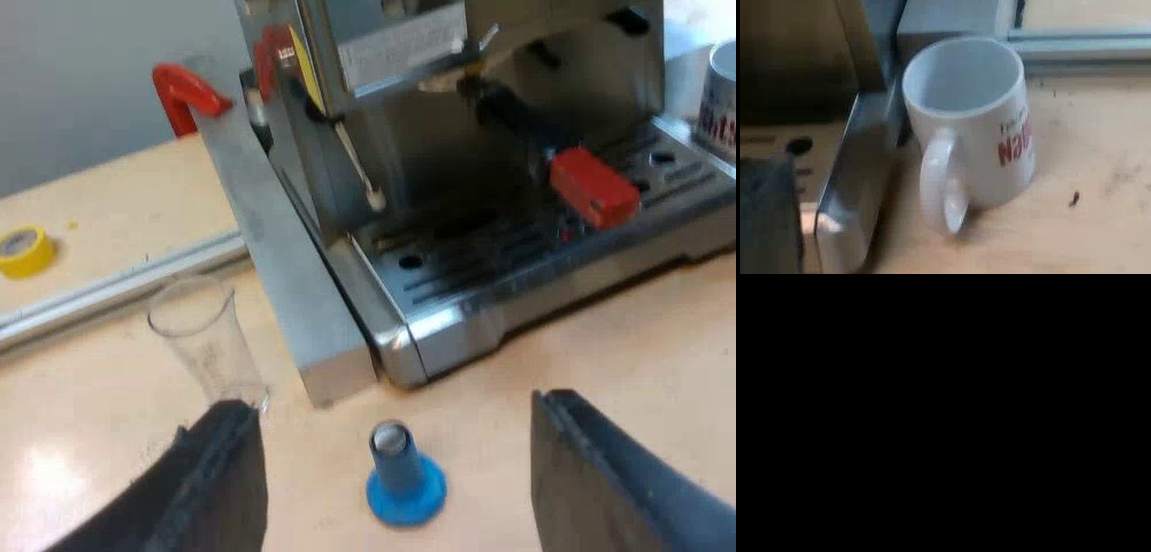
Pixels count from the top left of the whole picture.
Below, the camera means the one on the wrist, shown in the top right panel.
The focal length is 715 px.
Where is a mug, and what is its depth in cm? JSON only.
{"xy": [975, 117], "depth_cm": 44.0}
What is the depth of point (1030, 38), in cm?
60.2
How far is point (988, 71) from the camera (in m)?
0.501
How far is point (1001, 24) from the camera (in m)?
0.563
